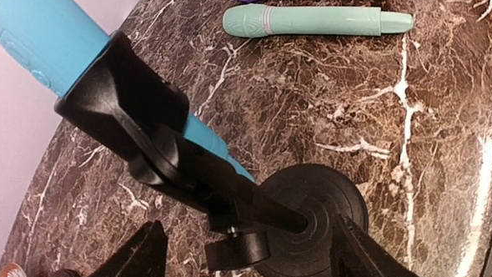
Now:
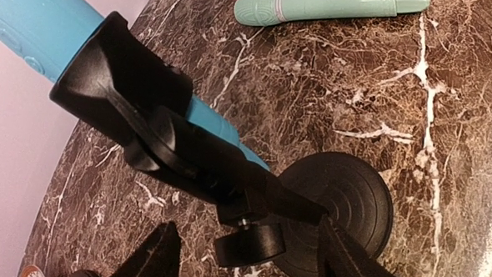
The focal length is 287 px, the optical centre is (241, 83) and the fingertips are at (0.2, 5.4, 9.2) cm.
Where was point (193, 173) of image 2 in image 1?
[191, 186]
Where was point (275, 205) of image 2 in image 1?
[261, 215]
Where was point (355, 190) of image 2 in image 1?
[333, 201]
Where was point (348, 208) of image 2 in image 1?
[326, 217]
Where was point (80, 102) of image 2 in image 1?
[85, 116]
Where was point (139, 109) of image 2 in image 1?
[143, 127]
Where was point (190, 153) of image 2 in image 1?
[190, 169]
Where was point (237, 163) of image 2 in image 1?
[228, 176]
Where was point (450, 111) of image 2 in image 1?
[427, 129]
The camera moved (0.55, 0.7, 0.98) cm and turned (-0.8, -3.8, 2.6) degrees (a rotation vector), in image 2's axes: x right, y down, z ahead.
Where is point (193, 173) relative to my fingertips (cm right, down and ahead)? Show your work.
In image 1: (191, 186)
Lens distortion: small
Without the rotation = (191, 186) rotated by (0.8, 3.8, -2.6) degrees = (215, 182)
Shift in x = 215 - 193 = 22 px
Pixels from centre = 215 - 241 = -26 px
Depth = (focal length * move right - pixels from centre * move ahead) / shift = (287 * 0.55 - (-26) * 0.98) / 22 = (157.85 - (-25.48)) / 22 = 183.33 / 22 = 8.3 cm
Right of the camera = (x - centre x) * depth / focal length = (193 - 241) * 8.3 / 287 = -1.4 cm
Down from the camera = (y - centre y) * depth / focal length = (173 - 83) * 8.3 / 287 = 2.6 cm
Offset = (right, down, depth) - fingertips = (-1.4, 2.6, 8.3) - (0.2, 5.4, 9.2) = (-1.6, -2.8, -0.9) cm
Between the fingers? no
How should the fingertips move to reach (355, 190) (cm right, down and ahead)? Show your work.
In image 1: (333, 201)
Lens distortion: too large to triangulate
Depth by eye: about 19.4 cm
Right of the camera: about 8.6 cm
Down from the camera: about 8.0 cm
Offset = (right, down, depth) - fingertips = (8.6, 8.0, 19.4) - (0.2, 5.4, 9.2) = (8.4, 2.6, 10.2) cm
Between the fingers? no
